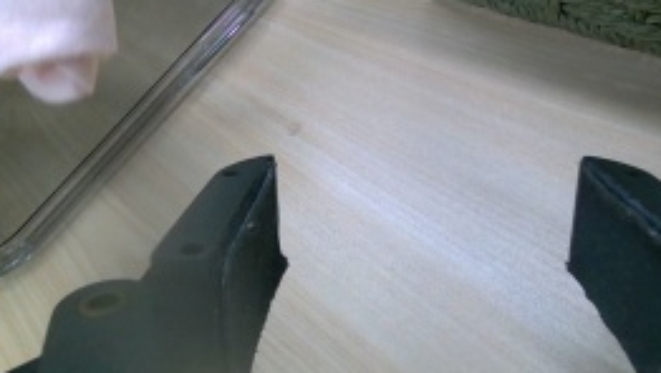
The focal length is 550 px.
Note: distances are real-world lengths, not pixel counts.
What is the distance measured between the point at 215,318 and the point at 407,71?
0.148 metres

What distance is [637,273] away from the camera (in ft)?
0.241

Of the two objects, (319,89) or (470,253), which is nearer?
(470,253)

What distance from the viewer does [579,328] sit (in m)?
0.133

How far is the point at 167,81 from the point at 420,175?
0.457ft

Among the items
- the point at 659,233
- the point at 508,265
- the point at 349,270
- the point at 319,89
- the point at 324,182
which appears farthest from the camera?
the point at 319,89

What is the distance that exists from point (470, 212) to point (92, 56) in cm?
13.5

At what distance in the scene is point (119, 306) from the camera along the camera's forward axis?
0.227 feet

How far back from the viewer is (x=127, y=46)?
0.977ft

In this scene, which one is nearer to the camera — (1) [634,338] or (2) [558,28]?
(1) [634,338]

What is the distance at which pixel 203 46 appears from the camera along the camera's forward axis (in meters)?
0.259

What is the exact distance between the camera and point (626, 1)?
14.7cm

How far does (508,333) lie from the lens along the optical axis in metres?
0.140

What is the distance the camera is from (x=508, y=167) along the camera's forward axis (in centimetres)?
16.2

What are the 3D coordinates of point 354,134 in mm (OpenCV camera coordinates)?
(9, -19, 197)

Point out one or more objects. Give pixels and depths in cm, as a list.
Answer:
- table (450, 238): 16.0 cm

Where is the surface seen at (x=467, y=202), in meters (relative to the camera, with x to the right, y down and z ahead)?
(0.042, 0.005, 0.163)

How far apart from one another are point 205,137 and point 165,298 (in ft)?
0.554
